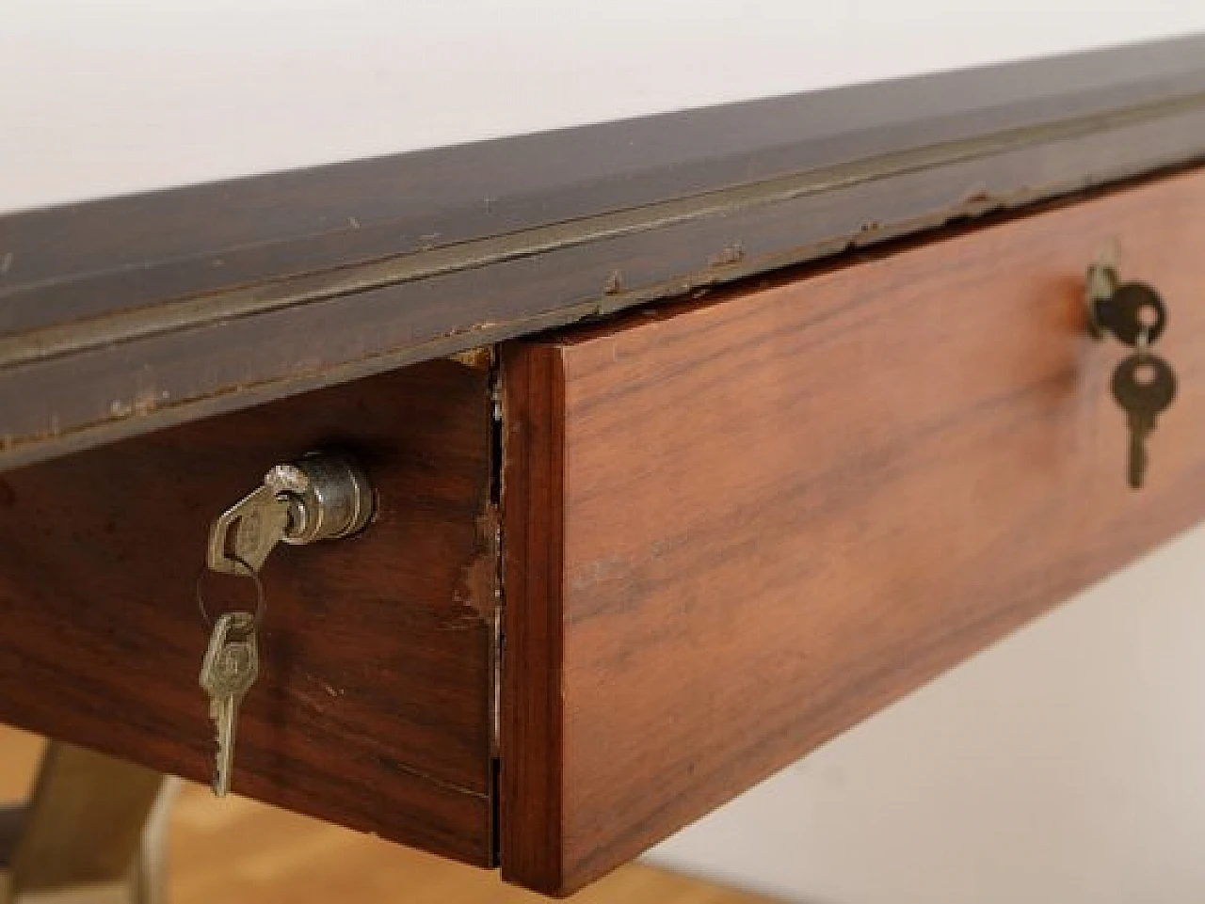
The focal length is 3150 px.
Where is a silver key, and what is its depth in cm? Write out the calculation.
Pixel: (229, 684)
Endpoints: (217, 795), (236, 611)
Size in pixels = √((236 - 217)² + (795 - 611)²) = 185 px
Real size ≈ 4.4 cm
Distance from the camera = focal length · real size / size in pixels = 3150 · 4.4 / 185 = 74.9 cm
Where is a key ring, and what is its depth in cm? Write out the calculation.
Pixel: (249, 575)
Endpoints: (197, 590), (263, 596)
Size in pixels = √((263 - 197)² + (596 - 590)²) = 66 px
Real size ≈ 1.6 cm
Distance from the camera = focal length · real size / size in pixels = 3150 · 1.6 / 66 = 76.4 cm
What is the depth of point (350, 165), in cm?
69.2
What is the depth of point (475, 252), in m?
0.714
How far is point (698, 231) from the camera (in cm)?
78.7
